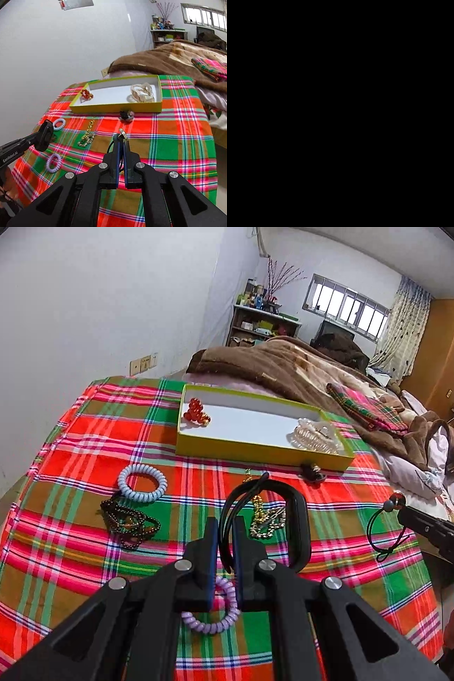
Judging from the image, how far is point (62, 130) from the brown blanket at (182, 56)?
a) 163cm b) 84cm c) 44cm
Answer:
b
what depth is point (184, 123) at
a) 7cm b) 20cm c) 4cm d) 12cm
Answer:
b
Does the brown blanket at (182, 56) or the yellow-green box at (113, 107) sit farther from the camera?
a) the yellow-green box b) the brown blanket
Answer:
b
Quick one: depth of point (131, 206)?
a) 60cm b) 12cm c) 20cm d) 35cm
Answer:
b
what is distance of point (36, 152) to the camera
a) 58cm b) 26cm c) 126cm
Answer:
b
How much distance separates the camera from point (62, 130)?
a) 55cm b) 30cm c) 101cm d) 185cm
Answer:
b
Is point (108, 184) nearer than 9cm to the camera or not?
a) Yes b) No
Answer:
a
